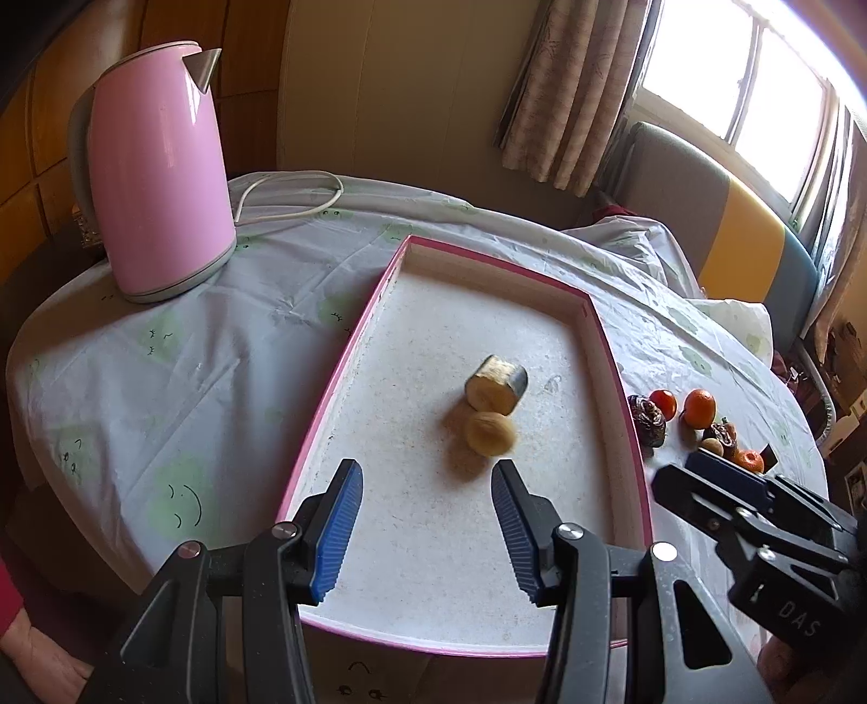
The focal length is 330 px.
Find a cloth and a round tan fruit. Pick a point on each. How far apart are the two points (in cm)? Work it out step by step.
Cloth: pixel (162, 379), depth ≈ 17.8 cm
Round tan fruit: pixel (490, 431), depth ≈ 17.9 cm
Gap in the image plane ≈ 22.0 cm
Depth gap = 17.9 - 17.8 = 0.1 cm
Distance = sqrt(gap in the image plane^2 + depth gap^2) = sqrt(22.0^2 + 0.1^2) = 22.0 cm
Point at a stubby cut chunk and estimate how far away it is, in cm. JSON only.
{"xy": [496, 384], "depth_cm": 18.7}
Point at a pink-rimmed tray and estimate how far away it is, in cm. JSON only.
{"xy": [398, 361], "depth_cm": 22.0}
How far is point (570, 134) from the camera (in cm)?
74.7
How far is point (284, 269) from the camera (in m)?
0.275
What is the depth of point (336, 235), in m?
0.324
